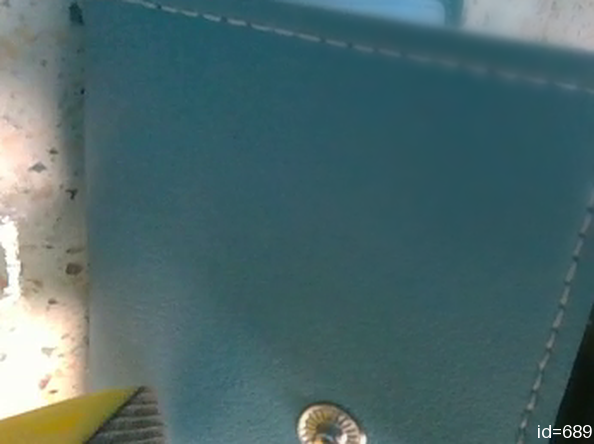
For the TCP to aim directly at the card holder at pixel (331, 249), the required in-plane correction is 0.5 cm to the left and 3.1 cm up.
